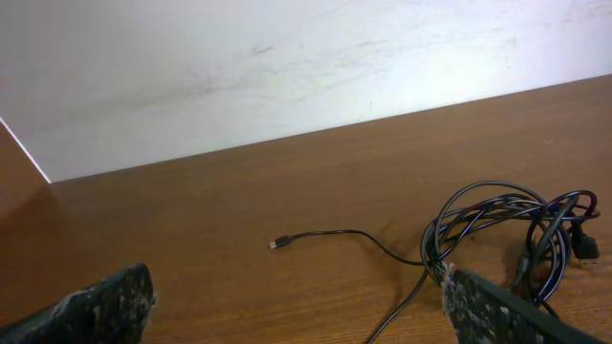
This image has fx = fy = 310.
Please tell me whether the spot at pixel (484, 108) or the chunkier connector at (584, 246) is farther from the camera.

The spot at pixel (484, 108)

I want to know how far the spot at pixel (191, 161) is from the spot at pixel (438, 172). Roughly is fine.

Approx. 18 inches

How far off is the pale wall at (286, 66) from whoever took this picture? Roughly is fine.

Approx. 22 inches

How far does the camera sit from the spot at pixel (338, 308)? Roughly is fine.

Approx. 11 inches

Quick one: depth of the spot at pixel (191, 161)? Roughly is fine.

Approx. 24 inches

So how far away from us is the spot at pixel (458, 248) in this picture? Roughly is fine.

Approx. 12 inches

